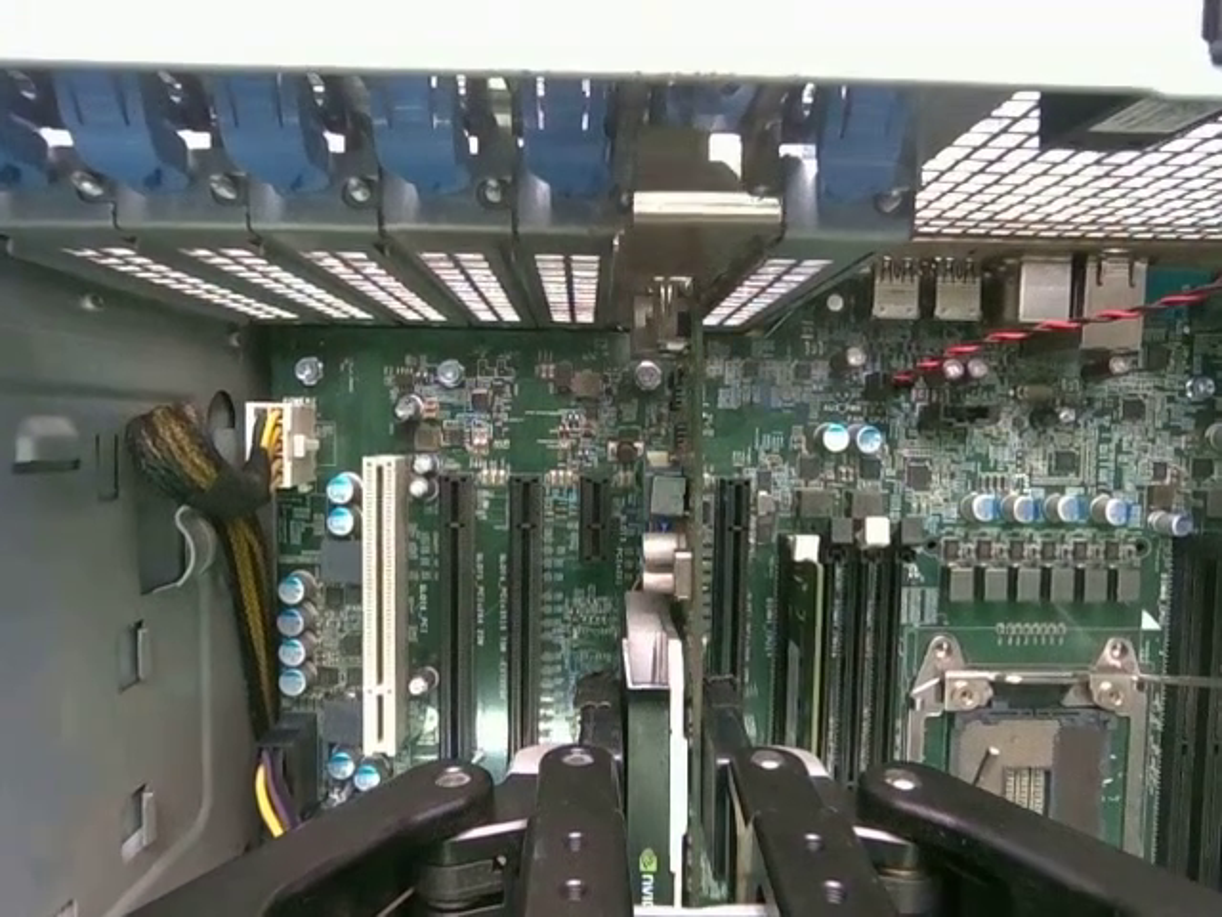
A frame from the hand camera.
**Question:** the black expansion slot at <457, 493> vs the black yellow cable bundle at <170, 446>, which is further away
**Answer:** the black expansion slot

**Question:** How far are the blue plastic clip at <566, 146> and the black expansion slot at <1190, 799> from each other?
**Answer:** 27.3 cm

